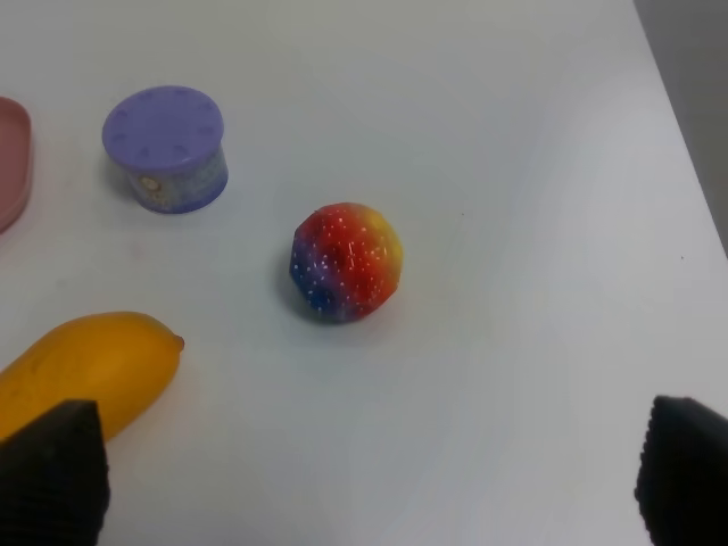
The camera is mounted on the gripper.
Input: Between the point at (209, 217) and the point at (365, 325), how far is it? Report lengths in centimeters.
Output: Just about 13.8 cm.
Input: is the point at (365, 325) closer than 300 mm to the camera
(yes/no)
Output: no
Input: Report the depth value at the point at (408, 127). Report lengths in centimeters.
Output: It's 52.9 cm away.
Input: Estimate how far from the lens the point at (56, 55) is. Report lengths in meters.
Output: Around 0.584 m.
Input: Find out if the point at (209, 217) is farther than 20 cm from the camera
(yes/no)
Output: yes
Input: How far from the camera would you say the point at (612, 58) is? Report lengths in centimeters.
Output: The point at (612, 58) sits about 58.2 cm away.
